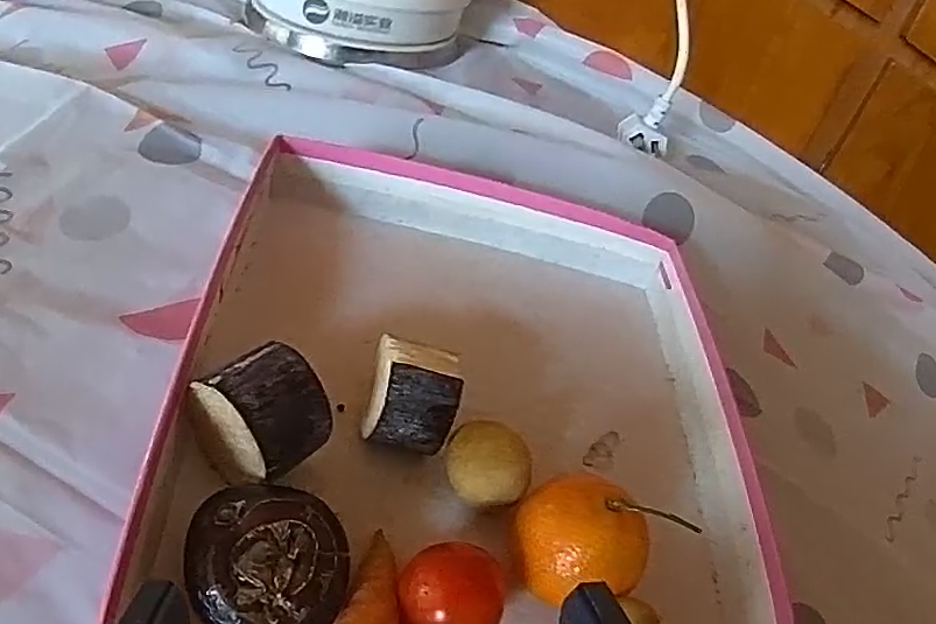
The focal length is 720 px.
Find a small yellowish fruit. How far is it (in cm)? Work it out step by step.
Location: (484, 461)
Edges: (481, 419), (494, 507)
Apparent span = √((494 - 481)² + (507 - 419)²) = 89 px
Physical span ≈ 2.6 cm
Distance from the camera = focal length × physical span / apparent span = 720 × 2.6 / 89 = 21.0 cm
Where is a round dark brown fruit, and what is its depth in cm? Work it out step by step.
Location: (264, 549)
Edges: (184, 570), (350, 570)
Apparent span = 350 - 184 = 166 px
Physical span ≈ 4.1 cm
Distance from the camera = focal length × physical span / apparent span = 720 × 4.1 / 166 = 17.8 cm
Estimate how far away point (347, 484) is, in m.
0.215
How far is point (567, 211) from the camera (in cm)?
30.2
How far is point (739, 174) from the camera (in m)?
0.454
